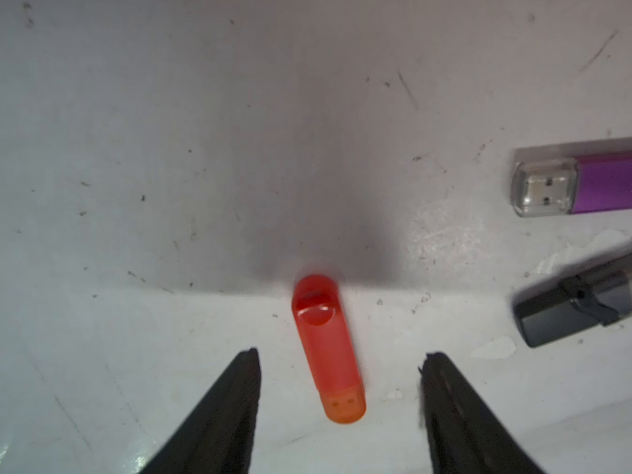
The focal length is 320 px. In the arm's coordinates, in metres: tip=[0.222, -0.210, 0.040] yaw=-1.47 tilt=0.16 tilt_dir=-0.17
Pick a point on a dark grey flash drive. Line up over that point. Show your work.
Dark grey flash drive: at (595, 299)
Going straight down, the gripper lands at: (345, 325)
Offset right in the picture ≈ 0.086 m
Offset up in the picture ≈ 0.010 m
Picture right, in the arm's axes = (cos(yaw), sin(yaw)) = (cos(-1.47), sin(-1.47)) = (0.101, -0.995)
Picture up, in the arm's axes = (-sin(yaw), cos(yaw)) = (0.995, 0.101)
Move = offset right × picture right + offset up × picture up = 0.086 × (0.101, -0.995) + 0.010 × (0.995, 0.101) = (0.019, -0.085) m
New position = tip + move = (0.222, -0.210) + (0.019, -0.085) = (0.241, -0.295) m
Length of the move = √(0.019² + (-0.085)²) = 0.087 m
Lined up before moving (within 0.02 m)? 0.087 ≥ 0.02, so no
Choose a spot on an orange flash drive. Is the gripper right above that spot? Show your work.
Orange flash drive: at (326, 348)
Going straight down, the gripper lands at: (345, 325)
Offset right in the picture ≈ -0.007 m
Offset up in the picture ≈ -0.009 m
Picture right, in the arm's axes = (cos(yaw), sin(yaw)) = (cos(-1.47), sin(-1.47)) = (0.101, -0.995)
Picture up, in the arm's axes = (-sin(yaw), cos(yaw)) = (0.995, 0.101)
Move = offset right × picture right + offset up × picture up = -0.007 × (0.101, -0.995) + (-0.009) × (0.995, 0.101) = (-0.010, 0.006) m
New position = tip + move = (0.222, -0.210) + (-0.010, 0.006) = (0.212, -0.204) m
Length of the move = √((-0.010)² + 0.006²) = 0.012 m
Lined up (within 0.02 m)? 0.012 < 0.02, so yes
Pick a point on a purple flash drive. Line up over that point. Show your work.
Purple flash drive: at (609, 181)
Going straight down, the gripper lands at: (345, 325)
Offset right in the picture ≈ 0.080 m
Offset up in the picture ≈ 0.050 m
Picture right, in the arm's axes = (cos(yaw), sin(yaw)) = (cos(-1.47), sin(-1.47)) = (0.101, -0.995)
Picture up, in the arm's axes = (-sin(yaw), cos(yaw)) = (0.995, 0.101)
Move = offset right × picture right + offset up × picture up = 0.080 × (0.101, -0.995) + 0.050 × (0.995, 0.101) = (0.058, -0.075) m
New position = tip + move = (0.222, -0.210) + (0.058, -0.075) = (0.280, -0.285) m
Length of the move = √(0.058² + (-0.075)²) = 0.095 m
Lined up before moving (within 0.02 m)? 0.095 ≥ 0.02, so no
